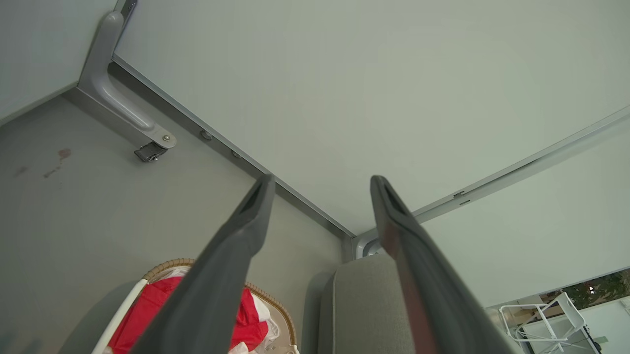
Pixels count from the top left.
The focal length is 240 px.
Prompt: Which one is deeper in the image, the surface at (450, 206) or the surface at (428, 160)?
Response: the surface at (450, 206)

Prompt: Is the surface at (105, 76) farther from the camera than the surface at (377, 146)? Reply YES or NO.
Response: NO

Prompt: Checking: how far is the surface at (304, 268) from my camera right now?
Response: approx. 76.6 centimeters

